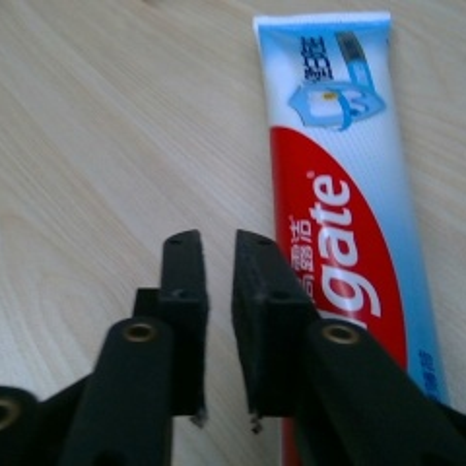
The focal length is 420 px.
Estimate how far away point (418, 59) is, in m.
0.178
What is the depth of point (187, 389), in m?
0.077
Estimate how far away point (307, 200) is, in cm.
12.4
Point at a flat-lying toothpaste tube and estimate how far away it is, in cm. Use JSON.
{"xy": [344, 218], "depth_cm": 11.9}
